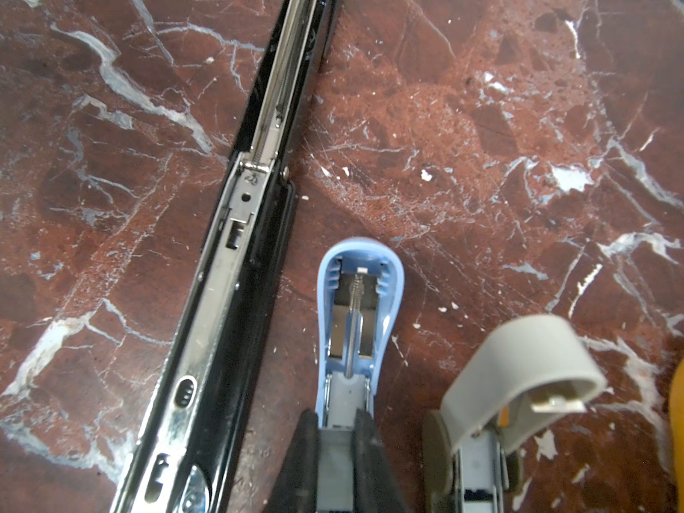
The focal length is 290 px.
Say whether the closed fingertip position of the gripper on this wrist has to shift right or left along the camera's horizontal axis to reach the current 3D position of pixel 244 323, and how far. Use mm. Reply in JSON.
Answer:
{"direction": "left", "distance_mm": 37}

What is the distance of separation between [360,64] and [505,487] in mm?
198

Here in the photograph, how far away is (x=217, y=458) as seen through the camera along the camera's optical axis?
0.371ft

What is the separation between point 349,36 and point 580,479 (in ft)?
0.780

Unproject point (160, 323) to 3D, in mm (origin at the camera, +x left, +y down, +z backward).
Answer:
(83, 29, -130)

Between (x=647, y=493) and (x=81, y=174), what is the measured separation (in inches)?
11.64

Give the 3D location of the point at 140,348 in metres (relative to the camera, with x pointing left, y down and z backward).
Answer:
(0.091, 0.039, -0.127)

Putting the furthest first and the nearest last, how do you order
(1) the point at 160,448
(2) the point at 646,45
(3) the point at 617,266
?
(2) the point at 646,45 → (3) the point at 617,266 → (1) the point at 160,448

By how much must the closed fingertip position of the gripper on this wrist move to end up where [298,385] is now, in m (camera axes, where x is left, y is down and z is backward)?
(0.015, 0.003, -0.033)

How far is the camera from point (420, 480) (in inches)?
4.78

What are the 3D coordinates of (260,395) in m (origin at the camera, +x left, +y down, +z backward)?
(0.036, 0.057, -0.126)

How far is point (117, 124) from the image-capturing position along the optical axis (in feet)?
0.501

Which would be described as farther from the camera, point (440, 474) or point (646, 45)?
point (646, 45)

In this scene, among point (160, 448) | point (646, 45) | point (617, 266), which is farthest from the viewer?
point (646, 45)

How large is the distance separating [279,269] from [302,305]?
0.75 inches

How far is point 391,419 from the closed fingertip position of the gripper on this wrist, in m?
0.044

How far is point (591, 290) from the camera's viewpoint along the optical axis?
14.5 centimetres

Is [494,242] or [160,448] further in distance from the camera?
[494,242]

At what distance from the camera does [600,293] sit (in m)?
0.145

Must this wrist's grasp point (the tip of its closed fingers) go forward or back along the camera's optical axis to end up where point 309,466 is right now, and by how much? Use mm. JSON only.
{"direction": "back", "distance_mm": 25}

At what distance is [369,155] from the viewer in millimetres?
156

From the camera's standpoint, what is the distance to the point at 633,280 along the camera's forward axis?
0.148m

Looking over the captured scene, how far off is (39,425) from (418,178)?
20.3 centimetres

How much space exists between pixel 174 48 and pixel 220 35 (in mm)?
27

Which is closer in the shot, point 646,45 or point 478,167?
point 478,167

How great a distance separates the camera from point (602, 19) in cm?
18.8

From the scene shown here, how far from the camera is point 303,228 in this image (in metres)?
0.145
